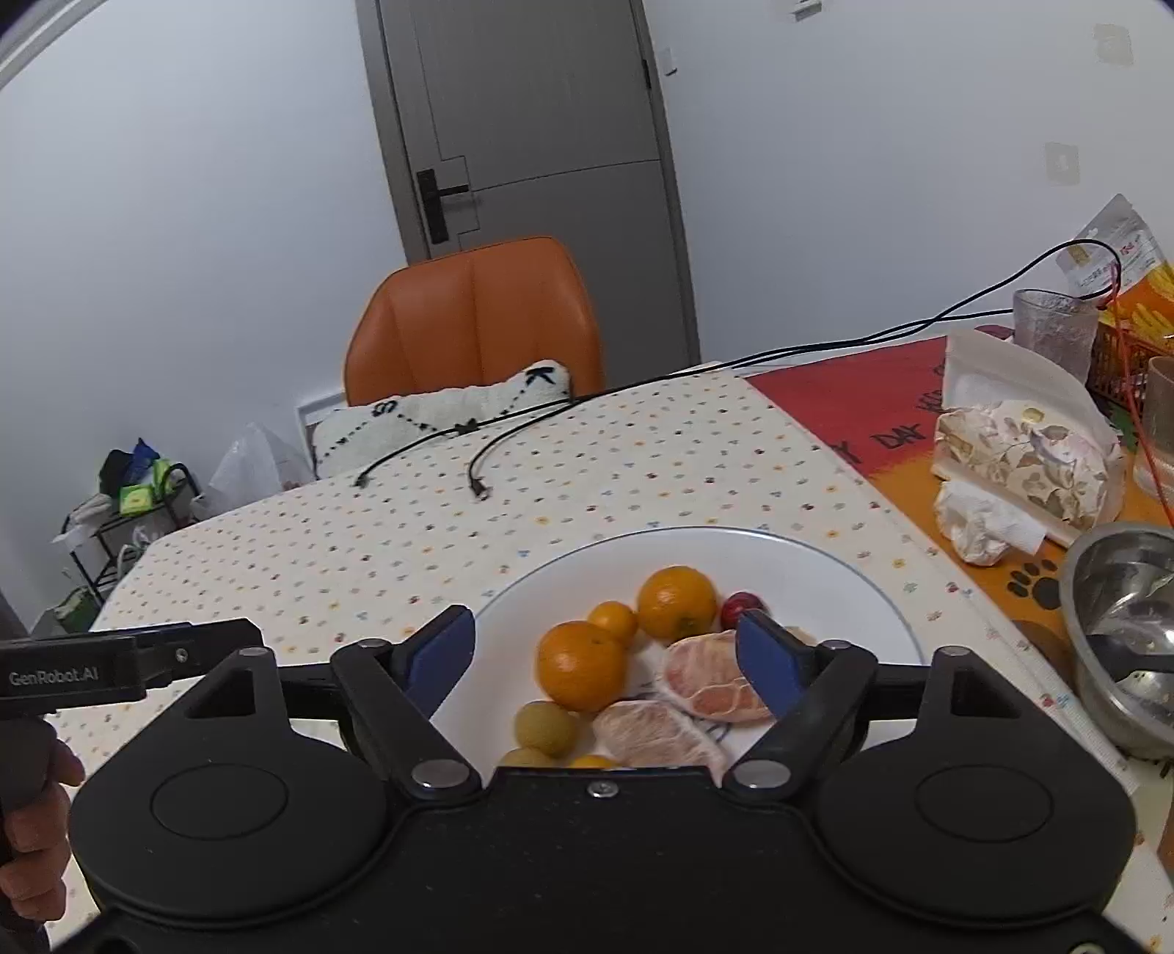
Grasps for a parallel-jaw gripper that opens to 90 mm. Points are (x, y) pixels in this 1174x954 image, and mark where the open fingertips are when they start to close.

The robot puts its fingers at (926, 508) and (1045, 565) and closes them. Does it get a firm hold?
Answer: Yes

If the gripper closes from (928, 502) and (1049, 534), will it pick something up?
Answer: No

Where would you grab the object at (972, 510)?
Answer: [[921, 518], [1047, 556]]

